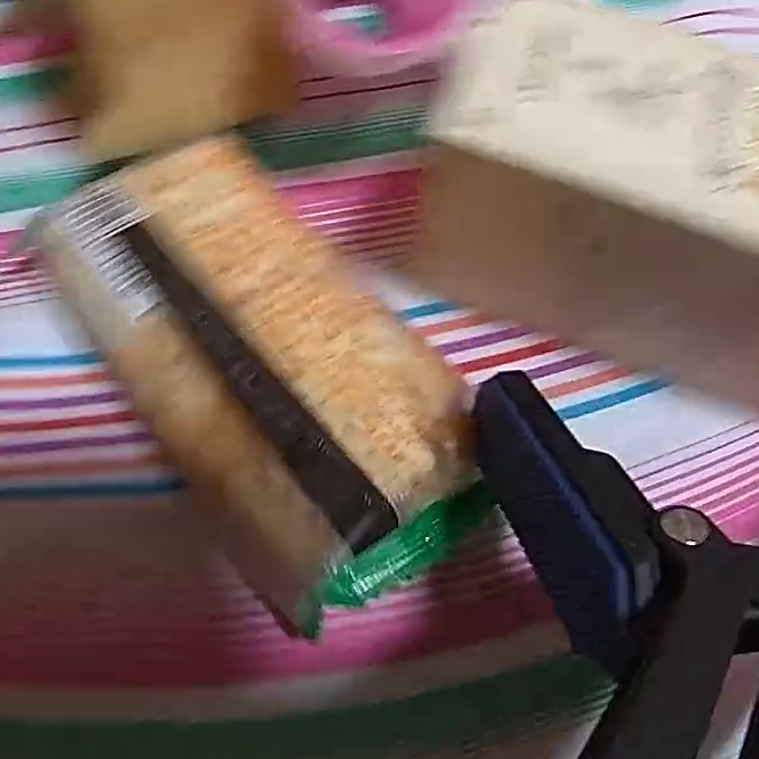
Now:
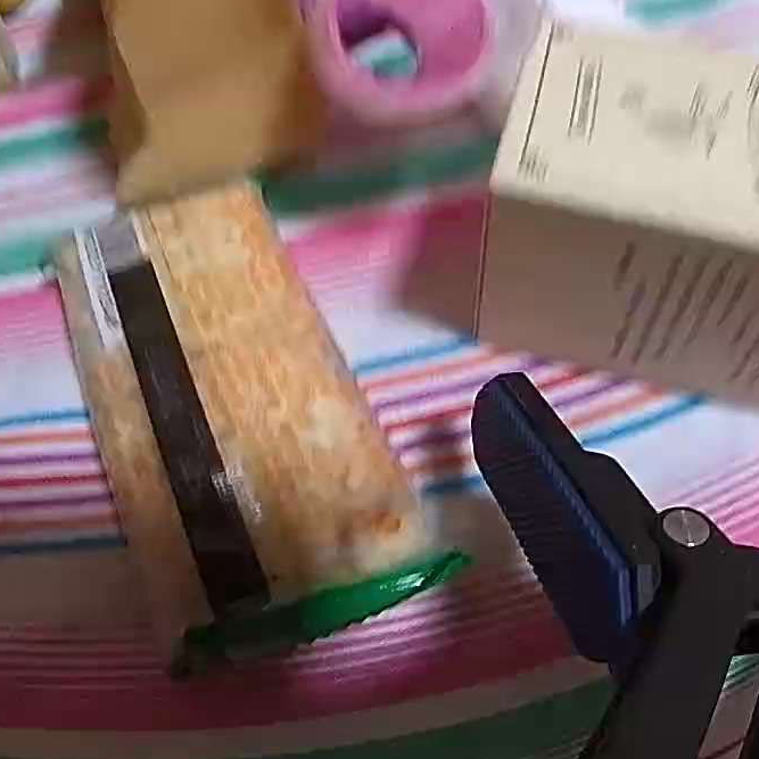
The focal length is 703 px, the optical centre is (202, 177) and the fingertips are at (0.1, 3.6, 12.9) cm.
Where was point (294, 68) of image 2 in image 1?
[262, 26]
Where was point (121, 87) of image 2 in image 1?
[90, 35]
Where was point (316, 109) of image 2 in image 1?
[284, 66]
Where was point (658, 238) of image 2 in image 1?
[608, 211]
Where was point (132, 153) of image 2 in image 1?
[100, 99]
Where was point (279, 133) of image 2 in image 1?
[246, 88]
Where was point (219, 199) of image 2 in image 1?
[210, 151]
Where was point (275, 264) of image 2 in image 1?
[275, 220]
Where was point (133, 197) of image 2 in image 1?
[102, 143]
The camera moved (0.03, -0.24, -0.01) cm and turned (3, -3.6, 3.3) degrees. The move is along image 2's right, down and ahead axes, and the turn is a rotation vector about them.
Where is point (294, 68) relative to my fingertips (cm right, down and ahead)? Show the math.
In image 1: (262, 26)
Lens distortion: too large to triangulate
Estimated depth ≈ 14.8 cm
Right of the camera = (x - centre x) × depth / focal length = (294 - 202) × 14.8 / 703 = 1.9 cm
Down from the camera = (y - centre y) × depth / focal length = (68 - 177) × 14.8 / 703 = -2.3 cm
From the fingertips = (right, down, depth) - fingertips = (1.9, -2.3, 14.8) - (0.1, 3.6, 12.9) = (1.8, -5.9, 1.9) cm
Between the fingers? no
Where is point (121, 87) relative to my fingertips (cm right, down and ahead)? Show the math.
In image 1: (90, 35)
Lens distortion: too large to triangulate
Estimated depth ≈ 14.8 cm
Right of the camera = (x - centre x) × depth / focal length = (121 - 202) × 14.8 / 703 = -1.7 cm
Down from the camera = (y - centre y) × depth / focal length = (87 - 177) × 14.8 / 703 = -1.9 cm
From the fingertips = (right, down, depth) - fingertips = (-1.7, -1.9, 14.8) - (0.1, 3.6, 12.9) = (-1.8, -5.5, 1.9) cm
Between the fingers? no
